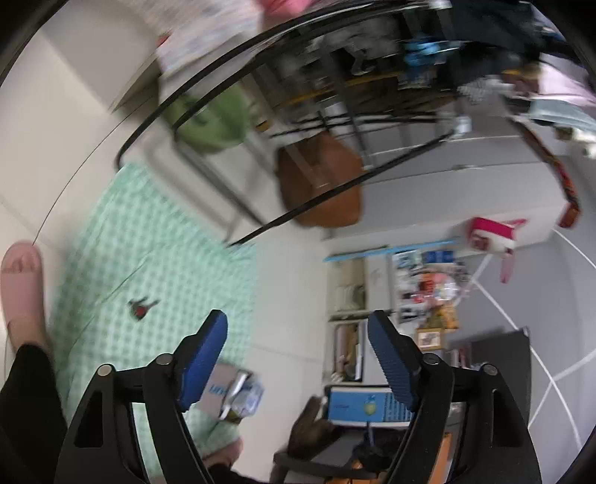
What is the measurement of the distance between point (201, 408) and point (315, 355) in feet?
2.79

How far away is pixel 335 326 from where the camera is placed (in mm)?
1462

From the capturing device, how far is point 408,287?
4.802 feet

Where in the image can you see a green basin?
[212,123]

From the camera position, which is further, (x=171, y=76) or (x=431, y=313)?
(x=431, y=313)

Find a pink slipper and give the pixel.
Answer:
(22, 290)

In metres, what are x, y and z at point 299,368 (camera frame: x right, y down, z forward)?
(0.005, 0.592, 1.093)

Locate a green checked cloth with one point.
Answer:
(156, 268)

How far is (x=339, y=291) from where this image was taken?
5.117 ft

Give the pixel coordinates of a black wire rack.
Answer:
(298, 123)

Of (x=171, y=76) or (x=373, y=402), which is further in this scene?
(x=373, y=402)

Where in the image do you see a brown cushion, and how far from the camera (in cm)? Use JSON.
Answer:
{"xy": [320, 182], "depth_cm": 107.2}

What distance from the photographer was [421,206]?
1.31 m

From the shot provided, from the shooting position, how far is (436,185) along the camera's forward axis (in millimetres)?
1315

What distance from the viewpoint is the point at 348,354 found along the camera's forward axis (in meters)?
1.35

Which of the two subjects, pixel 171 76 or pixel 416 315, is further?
pixel 416 315

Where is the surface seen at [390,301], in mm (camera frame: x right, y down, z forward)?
(590, 308, 1387)

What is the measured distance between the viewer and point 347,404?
1.19 metres

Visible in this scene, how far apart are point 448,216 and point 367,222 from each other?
0.54m

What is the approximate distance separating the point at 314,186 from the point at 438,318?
48.54 inches

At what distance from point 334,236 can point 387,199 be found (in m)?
0.44

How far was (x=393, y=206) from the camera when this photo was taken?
1413 mm
